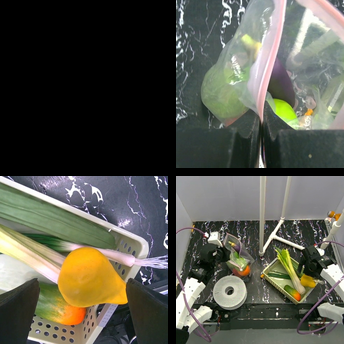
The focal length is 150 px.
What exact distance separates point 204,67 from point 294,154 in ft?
1.22

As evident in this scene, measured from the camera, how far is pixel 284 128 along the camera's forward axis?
8.0 centimetres

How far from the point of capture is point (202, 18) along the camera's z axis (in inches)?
15.74

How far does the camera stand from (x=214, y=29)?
403mm

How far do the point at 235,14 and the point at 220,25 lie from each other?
5.8 centimetres

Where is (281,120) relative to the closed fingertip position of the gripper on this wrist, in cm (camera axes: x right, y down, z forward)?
(1.2, 0.3, -5.8)

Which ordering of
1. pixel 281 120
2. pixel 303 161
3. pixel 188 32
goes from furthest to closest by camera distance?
pixel 188 32
pixel 281 120
pixel 303 161

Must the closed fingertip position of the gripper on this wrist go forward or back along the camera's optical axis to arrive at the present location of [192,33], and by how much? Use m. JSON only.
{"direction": "forward", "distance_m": 0.233}

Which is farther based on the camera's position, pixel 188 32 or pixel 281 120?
pixel 188 32

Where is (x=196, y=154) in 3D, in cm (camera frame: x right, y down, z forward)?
(-1.3, 1.4, 3.0)

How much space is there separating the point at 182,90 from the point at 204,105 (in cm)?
6.1

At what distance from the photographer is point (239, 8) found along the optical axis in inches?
17.38

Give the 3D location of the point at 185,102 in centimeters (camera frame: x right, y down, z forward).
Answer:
(-16.7, 4.2, 34.0)

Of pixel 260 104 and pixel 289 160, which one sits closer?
pixel 289 160

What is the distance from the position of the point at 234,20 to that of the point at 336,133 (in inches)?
17.57

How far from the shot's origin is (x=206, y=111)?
13.73 inches

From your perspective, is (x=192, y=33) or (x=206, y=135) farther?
(x=192, y=33)

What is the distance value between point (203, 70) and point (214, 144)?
1.190 ft

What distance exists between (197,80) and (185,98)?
0.05m

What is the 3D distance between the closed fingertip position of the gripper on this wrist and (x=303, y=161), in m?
0.12

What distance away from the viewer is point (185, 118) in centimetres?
33.2

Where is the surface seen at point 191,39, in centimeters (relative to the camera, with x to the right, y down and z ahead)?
(-16.9, -11.1, 37.8)

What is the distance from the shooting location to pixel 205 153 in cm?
3.0

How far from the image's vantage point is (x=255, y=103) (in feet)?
0.34

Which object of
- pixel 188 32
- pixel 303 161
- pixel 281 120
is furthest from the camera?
pixel 188 32

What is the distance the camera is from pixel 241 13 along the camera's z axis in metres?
0.44
